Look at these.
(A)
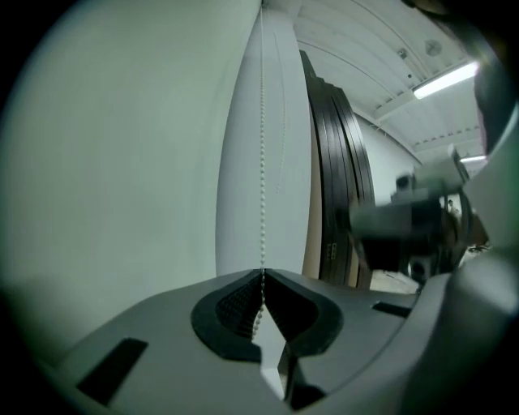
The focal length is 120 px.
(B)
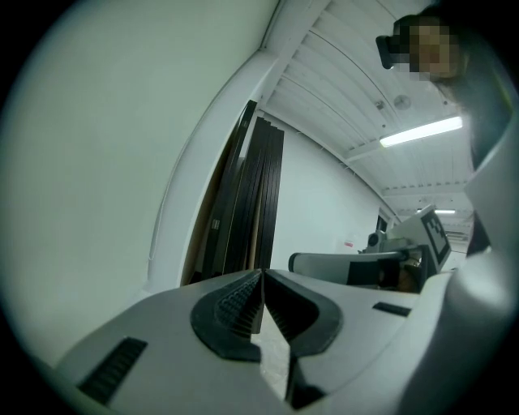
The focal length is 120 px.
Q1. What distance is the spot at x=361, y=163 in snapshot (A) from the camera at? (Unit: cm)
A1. 45.9

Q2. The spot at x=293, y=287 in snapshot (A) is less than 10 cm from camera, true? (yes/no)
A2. Yes.

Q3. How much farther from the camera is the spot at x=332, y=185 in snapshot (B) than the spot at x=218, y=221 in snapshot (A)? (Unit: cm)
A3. 162.0

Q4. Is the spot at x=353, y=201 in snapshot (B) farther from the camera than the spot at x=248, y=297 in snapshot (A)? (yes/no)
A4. Yes.

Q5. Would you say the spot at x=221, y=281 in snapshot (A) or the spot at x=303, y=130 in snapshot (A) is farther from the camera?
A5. spot at x=303, y=130 in snapshot (A)

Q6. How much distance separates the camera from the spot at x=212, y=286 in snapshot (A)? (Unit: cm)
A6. 6.7

